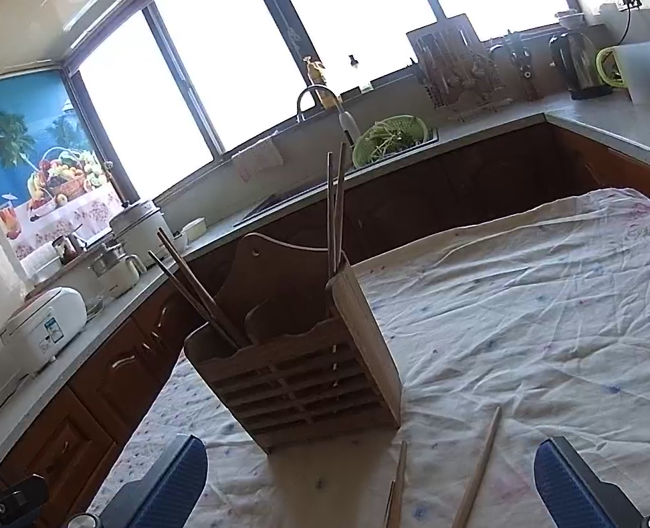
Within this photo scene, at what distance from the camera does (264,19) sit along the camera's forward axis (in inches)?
72.03

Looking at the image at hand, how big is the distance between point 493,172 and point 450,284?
83.9cm

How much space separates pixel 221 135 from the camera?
2.15 metres

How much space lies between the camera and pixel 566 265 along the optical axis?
1.343ft

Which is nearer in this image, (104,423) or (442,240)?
(442,240)

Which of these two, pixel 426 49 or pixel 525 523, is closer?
pixel 525 523

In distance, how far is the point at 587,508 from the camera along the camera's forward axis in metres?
0.06

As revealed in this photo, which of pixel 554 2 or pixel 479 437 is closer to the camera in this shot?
pixel 479 437

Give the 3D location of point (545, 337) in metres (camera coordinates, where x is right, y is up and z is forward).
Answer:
(0.198, -0.062, 0.329)

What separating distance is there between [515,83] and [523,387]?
1.47 metres

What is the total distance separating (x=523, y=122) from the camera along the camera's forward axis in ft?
3.58

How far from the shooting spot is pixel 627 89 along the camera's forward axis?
72.2 cm

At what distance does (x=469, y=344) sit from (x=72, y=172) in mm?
2365

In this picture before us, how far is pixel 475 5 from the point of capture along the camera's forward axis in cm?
155.6

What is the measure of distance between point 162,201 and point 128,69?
34.27 inches

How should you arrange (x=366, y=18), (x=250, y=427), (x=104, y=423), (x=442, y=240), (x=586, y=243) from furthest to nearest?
(x=366, y=18)
(x=104, y=423)
(x=442, y=240)
(x=586, y=243)
(x=250, y=427)

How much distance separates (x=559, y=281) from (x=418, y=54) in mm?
1332

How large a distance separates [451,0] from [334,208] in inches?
72.01

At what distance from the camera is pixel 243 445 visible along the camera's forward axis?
399 millimetres

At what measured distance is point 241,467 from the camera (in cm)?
36.7

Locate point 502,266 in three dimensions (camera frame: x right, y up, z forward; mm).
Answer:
(217, 1, 475)

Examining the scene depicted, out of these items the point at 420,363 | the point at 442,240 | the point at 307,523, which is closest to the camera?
the point at 307,523

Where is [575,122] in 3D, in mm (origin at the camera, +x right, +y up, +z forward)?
(571, 355, 801)
